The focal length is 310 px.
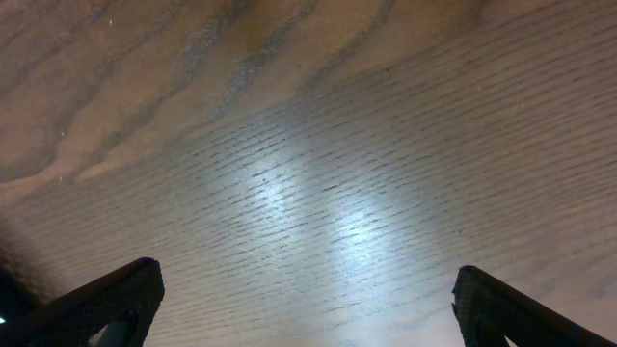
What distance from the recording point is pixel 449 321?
207 mm

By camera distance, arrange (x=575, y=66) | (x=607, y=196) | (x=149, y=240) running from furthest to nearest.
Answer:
1. (x=149, y=240)
2. (x=607, y=196)
3. (x=575, y=66)

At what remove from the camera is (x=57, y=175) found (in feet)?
0.596

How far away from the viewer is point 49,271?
8.74 inches

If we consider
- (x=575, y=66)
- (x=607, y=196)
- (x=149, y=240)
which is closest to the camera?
(x=575, y=66)

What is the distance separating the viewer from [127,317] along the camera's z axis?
81 mm

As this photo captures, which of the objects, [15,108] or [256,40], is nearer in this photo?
[256,40]

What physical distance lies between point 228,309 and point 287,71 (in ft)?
0.565

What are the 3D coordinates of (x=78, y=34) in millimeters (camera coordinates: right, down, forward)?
(-104, -63, 142)

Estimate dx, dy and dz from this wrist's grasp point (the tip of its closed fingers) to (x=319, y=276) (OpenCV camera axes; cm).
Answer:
(0.9, 3.1, 10.5)

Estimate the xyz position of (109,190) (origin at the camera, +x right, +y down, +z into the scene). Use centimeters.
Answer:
(-11.5, 1.1, 18.3)

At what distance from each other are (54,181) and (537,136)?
0.856 ft

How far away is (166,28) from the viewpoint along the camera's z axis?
13.8 cm

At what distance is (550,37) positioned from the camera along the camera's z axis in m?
0.125

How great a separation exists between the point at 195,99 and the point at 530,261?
0.671 feet

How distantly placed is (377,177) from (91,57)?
151mm

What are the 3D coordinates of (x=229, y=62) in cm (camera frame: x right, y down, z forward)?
(-3.4, -5.0, 14.2)

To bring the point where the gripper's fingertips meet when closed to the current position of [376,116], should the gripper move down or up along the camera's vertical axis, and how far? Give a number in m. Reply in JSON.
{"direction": "up", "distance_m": 0.061}

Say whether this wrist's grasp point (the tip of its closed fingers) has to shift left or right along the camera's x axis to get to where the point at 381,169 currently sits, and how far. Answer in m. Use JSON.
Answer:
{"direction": "right", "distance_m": 0.039}

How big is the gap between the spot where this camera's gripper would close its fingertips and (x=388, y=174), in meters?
0.086

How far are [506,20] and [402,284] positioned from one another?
5.96 inches

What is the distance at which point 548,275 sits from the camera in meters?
0.182

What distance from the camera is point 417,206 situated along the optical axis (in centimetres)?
16.8

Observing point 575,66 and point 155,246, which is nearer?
point 575,66

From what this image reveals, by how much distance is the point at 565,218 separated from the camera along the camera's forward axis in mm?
163

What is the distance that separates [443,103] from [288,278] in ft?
0.453

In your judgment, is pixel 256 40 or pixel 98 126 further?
pixel 98 126
